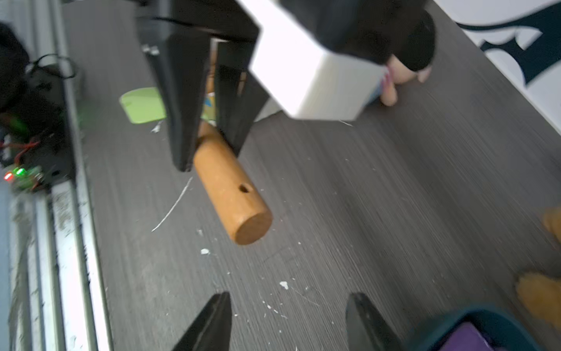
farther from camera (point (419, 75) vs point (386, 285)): point (419, 75)
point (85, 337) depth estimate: 310 millimetres
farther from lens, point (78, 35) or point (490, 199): point (78, 35)
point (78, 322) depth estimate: 315 millimetres
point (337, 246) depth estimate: 341 millimetres
